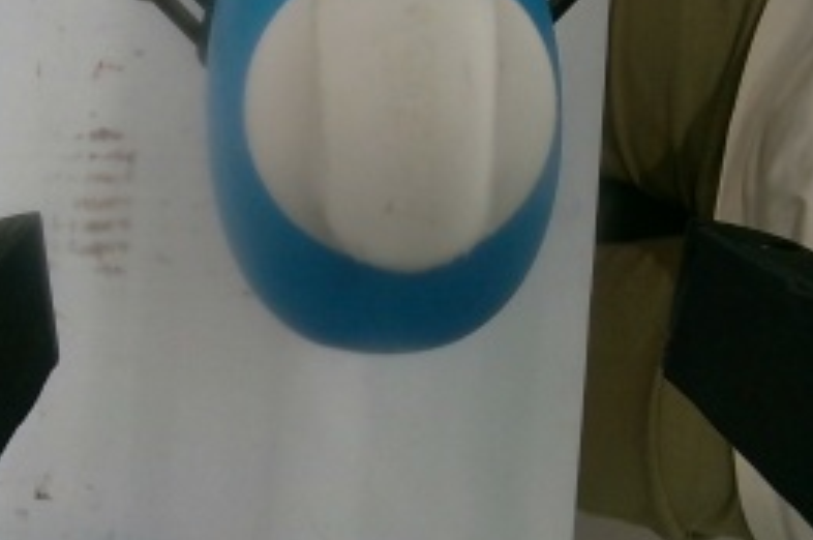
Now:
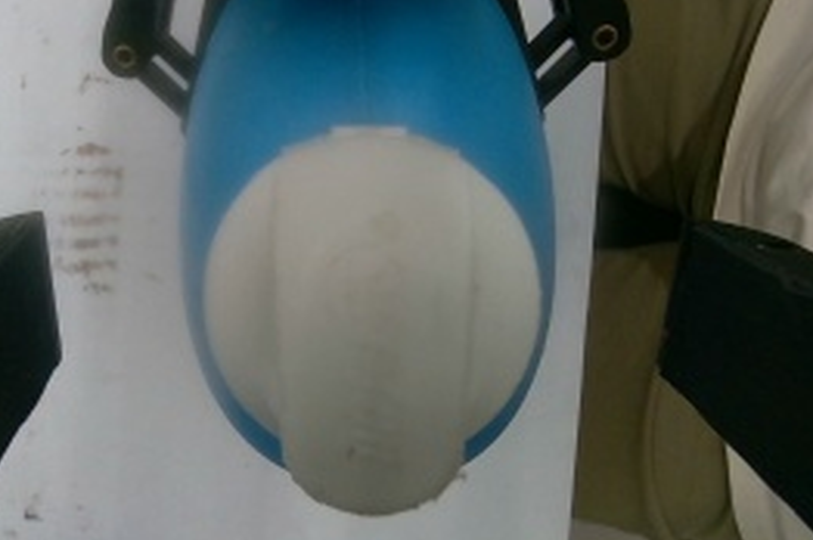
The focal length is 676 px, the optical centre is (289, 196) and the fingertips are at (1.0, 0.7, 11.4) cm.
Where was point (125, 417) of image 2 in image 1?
[135, 397]
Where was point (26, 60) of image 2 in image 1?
[42, 48]
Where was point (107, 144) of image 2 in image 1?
[119, 129]
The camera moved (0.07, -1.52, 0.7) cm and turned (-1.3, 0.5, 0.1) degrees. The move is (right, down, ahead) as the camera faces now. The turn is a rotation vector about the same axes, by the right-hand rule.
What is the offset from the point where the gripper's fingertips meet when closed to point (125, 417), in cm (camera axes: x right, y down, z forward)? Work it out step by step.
In image 1: (135, 397)
Lens distortion: small
Without the rotation = (135, 397) rotated by (1.3, -0.5, -0.1) degrees = (130, 381)
Shift in y = 381 − 417 = -36 px
Pixels from centre = 381 − 196 = 185 px
Depth = (focal length × move down − pixels from centre × move ahead) / shift = (676 × (-1.52) − 185 × 0.7) / (-36) = (-1027.52 − 129.5) / (-36) = -1157.02 / (-36) = 32.1 cm
Right of the camera = (x − centre x) × depth / focal length = (125 − 289) × 32.1 / 676 = -7.8 cm
Down from the camera = (y − centre y) × depth / focal length = (417 − 196) × 32.1 / 676 = 10.5 cm
From the fingertips = (right, down, depth) − fingertips = (-7.8, 10.5, 32.1) − (1.0, 0.7, 11.4) = (-8.8, 9.8, 20.7) cm
If I closed now, would that point be between the fingertips? no
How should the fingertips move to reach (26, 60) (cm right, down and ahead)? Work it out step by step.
In image 1: (42, 48)
Lens distortion: small
Without the rotation = (42, 48) rotated by (1.3, -0.5, -0.1) degrees = (34, 32)
Shift in y = 32 − 60 = -28 px
Pixels from centre = 32 − 196 = -164 px
Depth = (focal length × move down − pixels from centre × move ahead) / shift = (676 × (-1.52) − (-164) × 0.7) / (-28) = (-1027.52 − (-114.8)) / (-28) = -912.72 / (-28) = 32.6 cm
Right of the camera = (x − centre x) × depth / focal length = (26 − 289) × 32.6 / 676 = -12.7 cm
Down from the camera = (y − centre y) × depth / focal length = (60 − 196) × 32.6 / 676 = -6.6 cm
From the fingertips = (right, down, depth) − fingertips = (-12.7, -6.6, 32.6) − (1.0, 0.7, 11.4) = (-13.7, -7.3, 21.2) cm
If I closed now, would that point be between the fingertips? no
